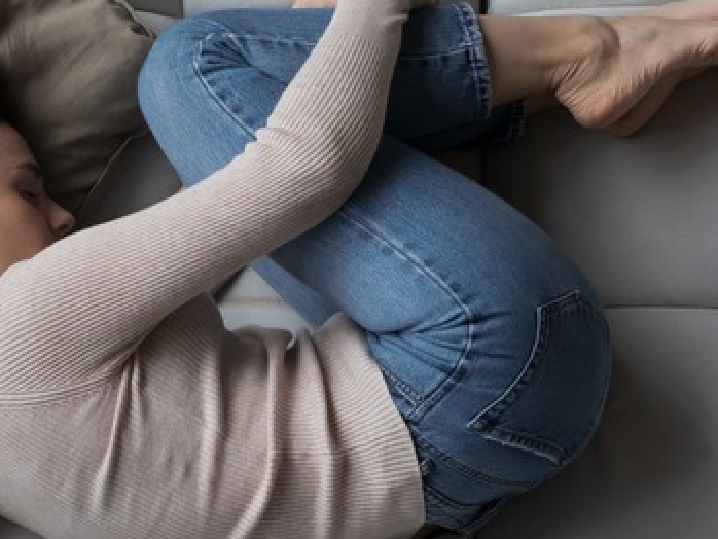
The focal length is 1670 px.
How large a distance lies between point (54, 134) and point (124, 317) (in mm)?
408

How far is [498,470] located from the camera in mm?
1758

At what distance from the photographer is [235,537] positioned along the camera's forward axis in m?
1.75

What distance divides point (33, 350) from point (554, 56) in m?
0.69

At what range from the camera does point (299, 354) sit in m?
1.83

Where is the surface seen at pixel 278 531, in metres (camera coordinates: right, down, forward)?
(-0.08, 0.28, 1.75)

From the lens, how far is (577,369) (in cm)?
175

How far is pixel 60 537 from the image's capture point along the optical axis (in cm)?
179

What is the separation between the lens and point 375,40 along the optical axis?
70.4 inches

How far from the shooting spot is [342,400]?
177cm

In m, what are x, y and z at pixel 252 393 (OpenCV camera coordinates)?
(-0.11, 0.13, 1.76)

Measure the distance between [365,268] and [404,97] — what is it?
0.76ft

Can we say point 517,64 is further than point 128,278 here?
Yes

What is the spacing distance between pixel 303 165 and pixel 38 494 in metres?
0.44

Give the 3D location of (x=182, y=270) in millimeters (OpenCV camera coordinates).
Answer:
(-173, 1, 1627)

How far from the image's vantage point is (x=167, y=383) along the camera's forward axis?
171 cm

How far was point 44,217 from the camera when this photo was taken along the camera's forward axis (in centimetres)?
182

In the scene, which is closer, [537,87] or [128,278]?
[128,278]

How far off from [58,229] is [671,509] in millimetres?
754

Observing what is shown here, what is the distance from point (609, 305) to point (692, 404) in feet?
0.48
